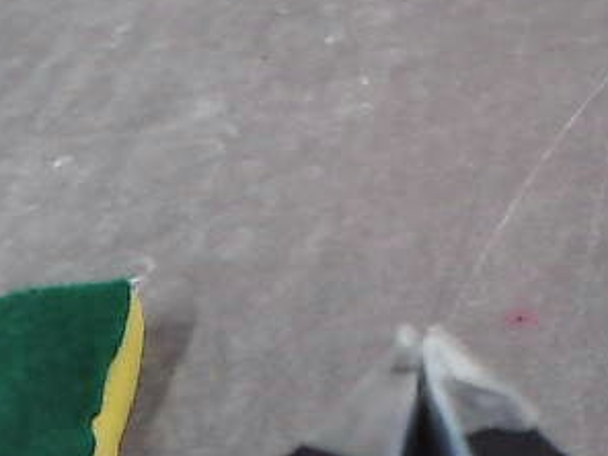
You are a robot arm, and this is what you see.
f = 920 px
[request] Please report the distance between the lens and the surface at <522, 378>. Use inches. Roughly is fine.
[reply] Roughly 11 inches from the viewpoint.
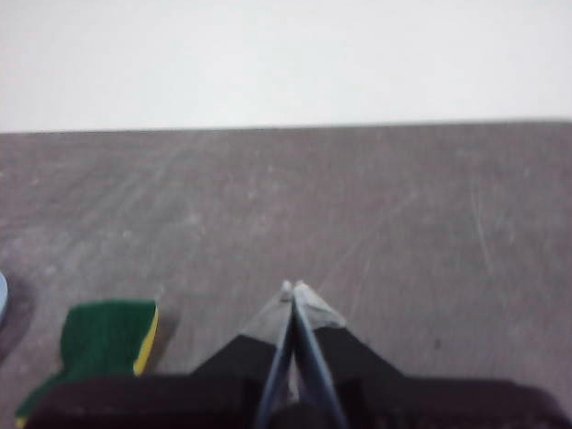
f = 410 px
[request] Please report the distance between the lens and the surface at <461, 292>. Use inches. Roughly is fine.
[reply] Roughly 14 inches from the viewpoint.
